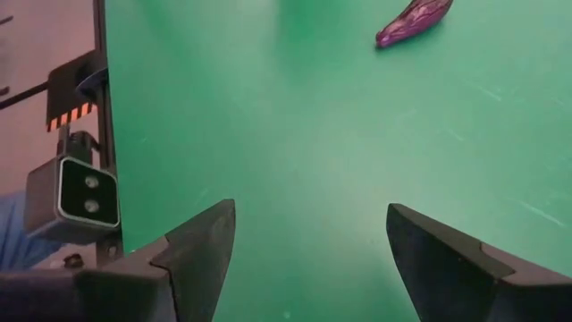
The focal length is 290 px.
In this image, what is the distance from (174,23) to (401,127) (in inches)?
9.58

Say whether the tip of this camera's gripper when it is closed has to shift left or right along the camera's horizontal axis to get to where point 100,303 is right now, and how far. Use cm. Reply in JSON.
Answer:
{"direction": "left", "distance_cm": 3.6}

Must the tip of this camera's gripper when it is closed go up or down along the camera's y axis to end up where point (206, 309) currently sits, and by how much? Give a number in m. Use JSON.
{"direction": "down", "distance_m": 0.021}

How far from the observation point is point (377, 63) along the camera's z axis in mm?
210

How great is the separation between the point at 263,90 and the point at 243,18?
0.09 m

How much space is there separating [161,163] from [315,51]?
0.481ft

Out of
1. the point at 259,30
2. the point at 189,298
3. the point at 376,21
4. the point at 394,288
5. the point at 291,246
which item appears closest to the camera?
the point at 189,298

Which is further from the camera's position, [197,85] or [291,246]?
[197,85]

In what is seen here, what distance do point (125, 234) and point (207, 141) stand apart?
0.277 feet

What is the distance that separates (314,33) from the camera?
9.36 inches

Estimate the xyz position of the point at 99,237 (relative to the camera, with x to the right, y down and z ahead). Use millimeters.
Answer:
(-124, 49, 189)

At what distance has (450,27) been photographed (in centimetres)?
20.8

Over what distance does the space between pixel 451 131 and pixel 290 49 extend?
136 mm

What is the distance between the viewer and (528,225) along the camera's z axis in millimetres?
146

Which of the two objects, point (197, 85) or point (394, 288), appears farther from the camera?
point (197, 85)

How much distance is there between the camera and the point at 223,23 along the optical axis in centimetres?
27.1

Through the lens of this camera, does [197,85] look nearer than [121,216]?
No

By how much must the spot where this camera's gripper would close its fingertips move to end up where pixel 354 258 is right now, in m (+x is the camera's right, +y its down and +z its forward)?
(0.026, 0.034, 0.050)

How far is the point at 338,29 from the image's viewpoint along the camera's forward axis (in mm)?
233

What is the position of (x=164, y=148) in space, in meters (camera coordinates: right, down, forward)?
(-0.095, -0.011, 0.222)

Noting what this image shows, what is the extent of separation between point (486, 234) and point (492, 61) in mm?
116

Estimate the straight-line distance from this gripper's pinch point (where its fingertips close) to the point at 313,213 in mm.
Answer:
67

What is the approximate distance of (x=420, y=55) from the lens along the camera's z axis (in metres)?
0.20

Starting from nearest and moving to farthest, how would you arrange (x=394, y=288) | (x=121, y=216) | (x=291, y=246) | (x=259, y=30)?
(x=394, y=288)
(x=291, y=246)
(x=121, y=216)
(x=259, y=30)

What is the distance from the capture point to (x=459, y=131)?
175 millimetres

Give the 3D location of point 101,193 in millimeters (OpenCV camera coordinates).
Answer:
(-125, 21, 194)

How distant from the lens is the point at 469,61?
0.633 ft
